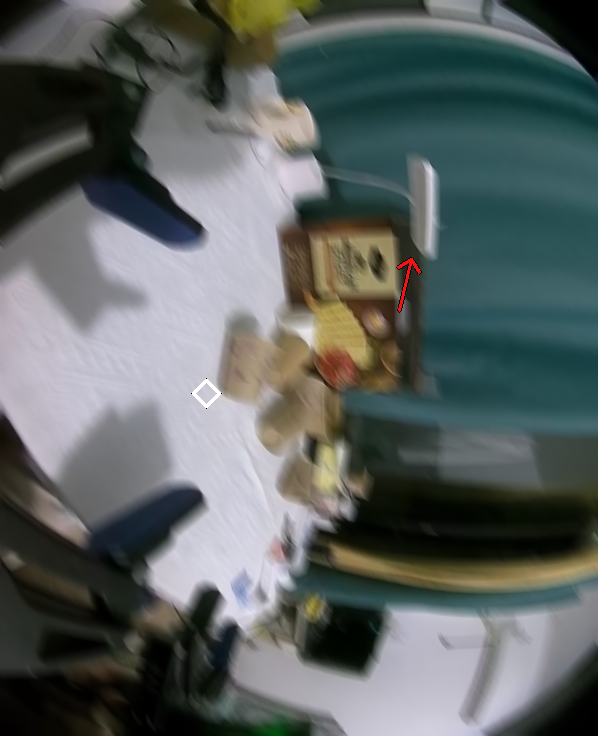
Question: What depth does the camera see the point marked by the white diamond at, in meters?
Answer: 0.356 metres

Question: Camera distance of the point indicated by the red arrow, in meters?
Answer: 0.415 metres

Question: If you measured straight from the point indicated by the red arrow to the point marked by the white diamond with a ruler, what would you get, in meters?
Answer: 0.384 metres

